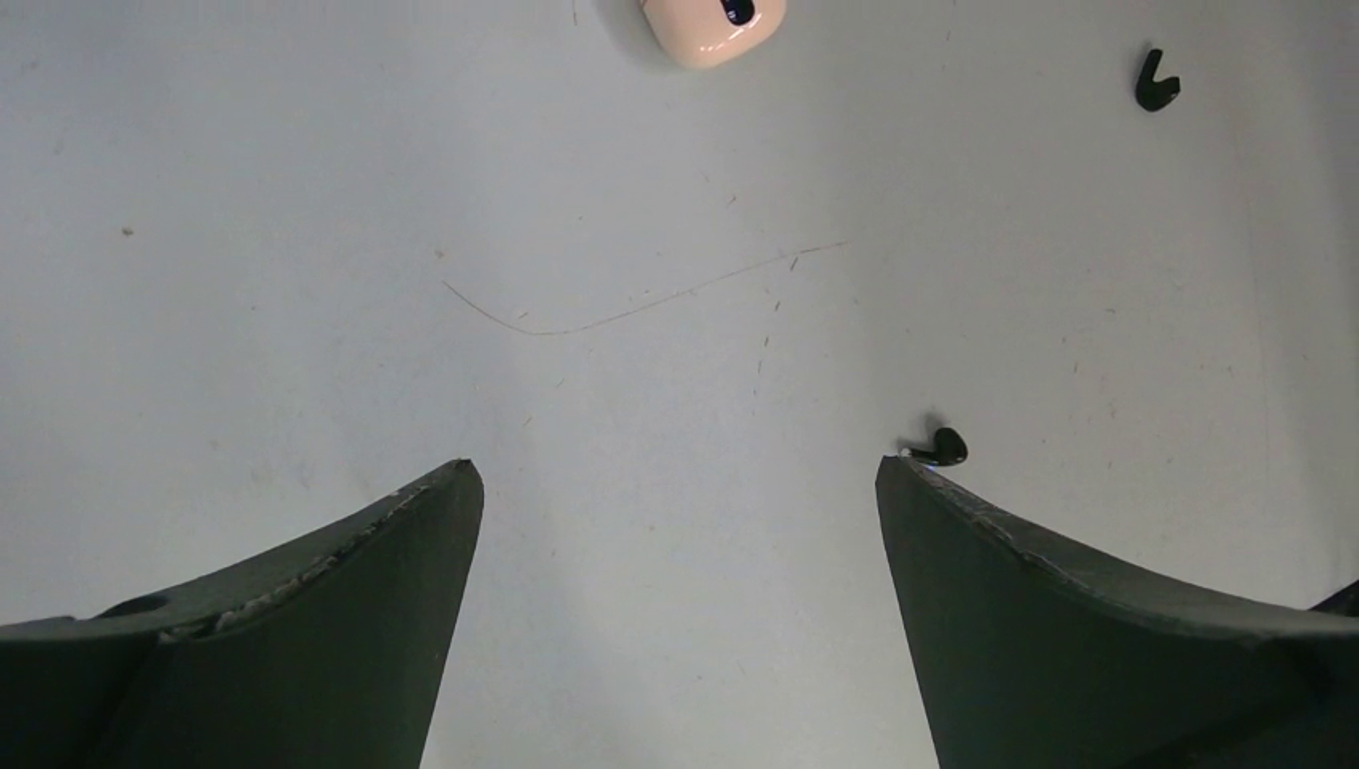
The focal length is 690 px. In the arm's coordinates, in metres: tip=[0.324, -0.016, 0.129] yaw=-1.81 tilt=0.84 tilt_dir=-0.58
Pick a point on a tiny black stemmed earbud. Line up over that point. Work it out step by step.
Tiny black stemmed earbud: pixel (1157, 92)
Spot straight below the gripper: (571, 410)
Error right in the picture ≈ 0.298 m
Error up in the picture ≈ 0.148 m
Picture right, in the arm's axes = (cos(yaw), sin(yaw)) = (cos(-1.81), sin(-1.81)) = (-0.237, -0.972)
Picture up, in the arm's axes = (-sin(yaw), cos(yaw)) = (0.972, -0.237)
Move = error right × picture right + error up × picture up = 0.298 × (-0.237, -0.972) + 0.148 × (0.972, -0.237) = (0.073, -0.325) m
Goal = tip + move = (0.324, -0.016) + (0.073, -0.325) = (0.397, -0.341) m
Length of the move = √(0.073² + (-0.325)²) = 0.333 m
Lined up before moving (within 0.02 m)? 0.333 ≥ 0.02, so no
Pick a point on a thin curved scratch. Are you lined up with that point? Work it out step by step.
Thin curved scratch: pixel (686, 292)
Spot straight below the gripper: (571, 410)
Error right in the picture ≈ 0.047 m
Error up in the picture ≈ 0.045 m
Picture right, in the arm's axes = (cos(yaw), sin(yaw)) = (cos(-1.81), sin(-1.81)) = (-0.237, -0.972)
Picture up, in the arm's axes = (-sin(yaw), cos(yaw)) = (0.972, -0.237)
Move = error right × picture right + error up × picture up = 0.047 × (-0.237, -0.972) + 0.045 × (0.972, -0.237) = (0.033, -0.056) m
Goal = tip + move = (0.324, -0.016) + (0.033, -0.056) = (0.357, -0.072) m
Length of the move = √(0.033² + (-0.056)²) = 0.065 m
Lined up (within 0.02 m)? 0.065 ≥ 0.02, so no
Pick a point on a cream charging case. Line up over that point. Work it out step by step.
Cream charging case: pixel (710, 31)
Spot straight below the gripper: (571, 410)
Error right in the picture ≈ 0.048 m
Error up in the picture ≈ 0.136 m
Picture right, in the arm's axes = (cos(yaw), sin(yaw)) = (cos(-1.81), sin(-1.81)) = (-0.237, -0.972)
Picture up, in the arm's axes = (-sin(yaw), cos(yaw)) = (0.972, -0.237)
Move = error right × picture right + error up × picture up = 0.048 × (-0.237, -0.972) + 0.136 × (0.972, -0.237) = (0.121, -0.079) m
Goal = tip + move = (0.324, -0.016) + (0.121, -0.079) = (0.445, -0.095) m
Length of the move = √(0.121² + (-0.079)²) = 0.145 m
Lined up before moving (within 0.02 m)? 0.145 ≥ 0.02, so no
